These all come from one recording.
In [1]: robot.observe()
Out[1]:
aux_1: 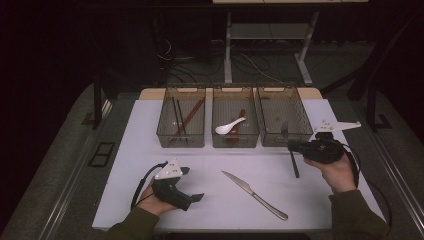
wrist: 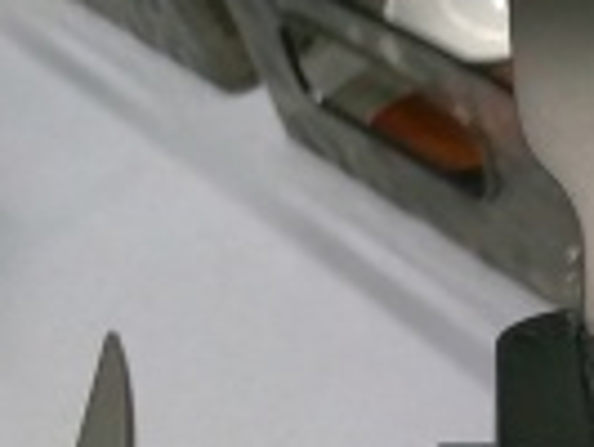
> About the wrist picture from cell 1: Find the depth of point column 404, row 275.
It's 0.282 metres away.
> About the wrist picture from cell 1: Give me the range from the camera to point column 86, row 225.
Depth: 0.346 metres.
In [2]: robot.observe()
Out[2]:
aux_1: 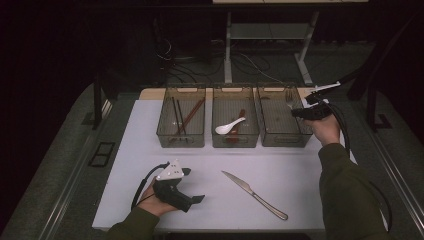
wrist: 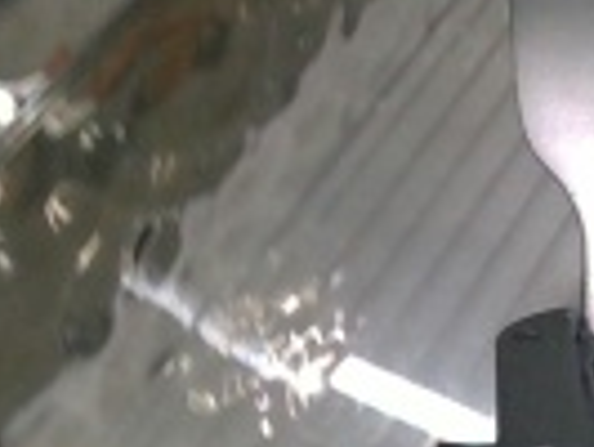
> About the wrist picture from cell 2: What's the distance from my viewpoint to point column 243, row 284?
Around 0.223 metres.
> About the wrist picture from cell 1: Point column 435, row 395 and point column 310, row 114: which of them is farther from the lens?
Point column 310, row 114, I'd say.
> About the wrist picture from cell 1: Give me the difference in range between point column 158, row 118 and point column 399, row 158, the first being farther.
Around 0.100 metres, I think.
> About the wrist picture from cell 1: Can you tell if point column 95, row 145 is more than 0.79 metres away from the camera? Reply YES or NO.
NO.
